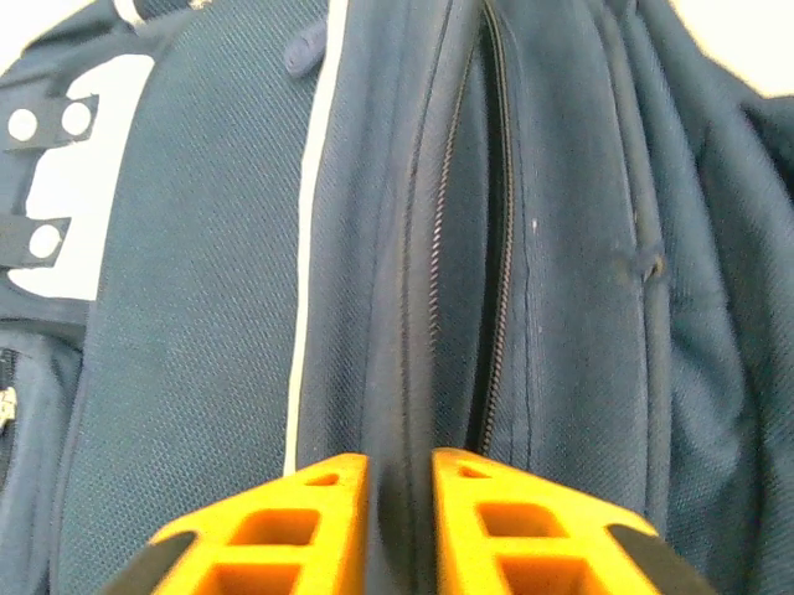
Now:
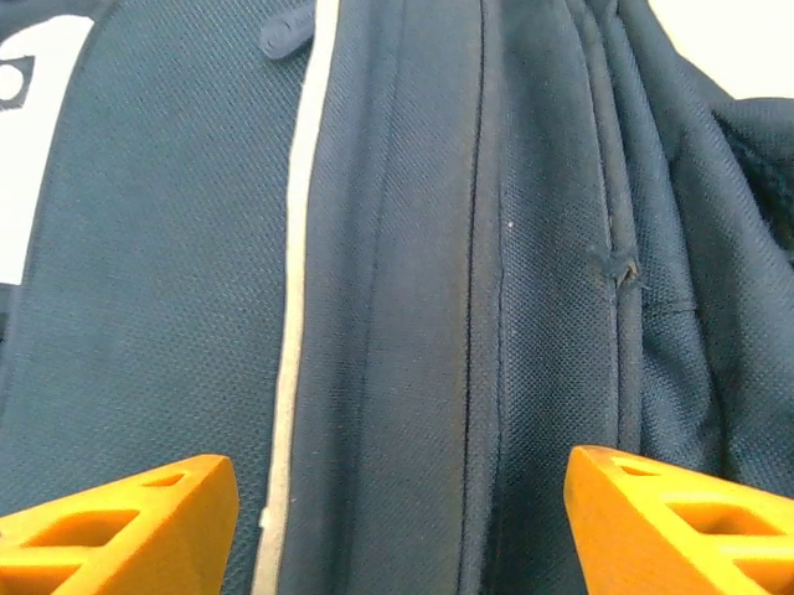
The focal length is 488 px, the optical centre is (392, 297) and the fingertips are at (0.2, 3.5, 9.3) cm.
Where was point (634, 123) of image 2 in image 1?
[659, 120]
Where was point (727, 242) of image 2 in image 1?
[756, 235]
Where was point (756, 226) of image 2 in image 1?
[784, 219]
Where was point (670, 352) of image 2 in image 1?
[702, 346]
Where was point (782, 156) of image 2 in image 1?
out of view
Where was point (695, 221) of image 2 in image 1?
[723, 215]
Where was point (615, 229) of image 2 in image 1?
[640, 225]
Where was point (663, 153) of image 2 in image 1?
[689, 148]
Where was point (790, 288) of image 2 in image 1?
out of view
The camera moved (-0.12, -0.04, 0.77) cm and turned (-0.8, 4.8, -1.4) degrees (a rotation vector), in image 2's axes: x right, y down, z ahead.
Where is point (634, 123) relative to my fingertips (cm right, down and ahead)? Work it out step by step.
In image 1: (659, 120)
Lens distortion: small
With the camera's turn undone = (659, 120) rotated by (0.8, -4.8, 1.4) degrees = (613, 126)
Parallax in x = 613 − 634 = -21 px
Pixels from centre = 613 − 392 = 221 px
Depth = (focal length × move right − pixels from centre × move ahead) / parallax = (488 × (-0.12) − 221 × 0.77) / (-21) = (-58.56 − 170.17) / (-21) = -228.73 / (-21) = 10.9 cm
Right of the camera = (x − centre x) × depth / focal length = (634 − 392) × 10.9 / 488 = 5.4 cm
Down from the camera = (y − centre y) × depth / focal length = (123 − 297) × 10.9 / 488 = -3.9 cm
Offset = (right, down, depth) − fingertips = (5.4, -3.9, 10.9) − (0.2, 3.5, 9.3) = (5.2, -7.4, 1.6) cm
Would the fingertips close on that exact spot? no
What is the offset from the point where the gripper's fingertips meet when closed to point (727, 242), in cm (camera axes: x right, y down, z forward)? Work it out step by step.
In image 1: (756, 235)
Lens distortion: small
With the camera's turn undone = (756, 235) rotated by (0.8, -4.8, 1.4) degrees = (698, 240)
Parallax in x = 698 − 727 = -29 px
Pixels from centre = 698 − 392 = 306 px
Depth = (focal length × move right − pixels from centre × move ahead) / parallax = (488 × (-0.12) − 306 × 0.77) / (-29) = (-58.56 − 235.62) / (-29) = -294.18 / (-29) = 10.1 cm
Right of the camera = (x − centre x) × depth / focal length = (727 − 392) × 10.1 / 488 = 6.9 cm
Down from the camera = (y − centre y) × depth / focal length = (242 − 297) × 10.1 / 488 = -1.1 cm
Offset = (right, down, depth) − fingertips = (6.9, -1.1, 10.1) − (0.2, 3.5, 9.3) = (6.7, -4.6, 0.8) cm
Would the fingertips close on that exact spot? no
